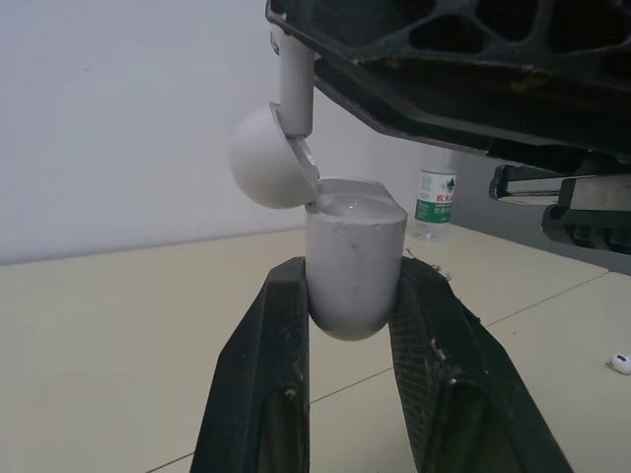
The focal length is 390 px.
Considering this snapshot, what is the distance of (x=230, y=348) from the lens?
0.067 meters

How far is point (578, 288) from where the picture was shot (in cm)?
51.7

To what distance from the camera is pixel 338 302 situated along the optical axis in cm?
7.9

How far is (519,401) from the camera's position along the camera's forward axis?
0.058 m

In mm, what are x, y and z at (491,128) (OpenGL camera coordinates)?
(30, 19, -66)

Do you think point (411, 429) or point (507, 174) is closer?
point (411, 429)

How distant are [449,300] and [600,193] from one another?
49 mm

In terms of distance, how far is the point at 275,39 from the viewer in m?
0.067

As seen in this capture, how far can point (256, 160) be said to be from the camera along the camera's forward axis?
68 mm

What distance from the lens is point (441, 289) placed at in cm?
7.6

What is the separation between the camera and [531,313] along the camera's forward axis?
1.434ft

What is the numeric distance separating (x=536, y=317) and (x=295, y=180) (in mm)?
446

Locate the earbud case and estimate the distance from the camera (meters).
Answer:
(353,231), 0.074 meters

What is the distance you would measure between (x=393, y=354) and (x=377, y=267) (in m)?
0.021

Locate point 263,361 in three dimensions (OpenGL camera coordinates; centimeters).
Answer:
(-0.8, -2.0, -6.2)

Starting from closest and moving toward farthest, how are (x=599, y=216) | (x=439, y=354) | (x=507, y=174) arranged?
(x=439, y=354) → (x=599, y=216) → (x=507, y=174)
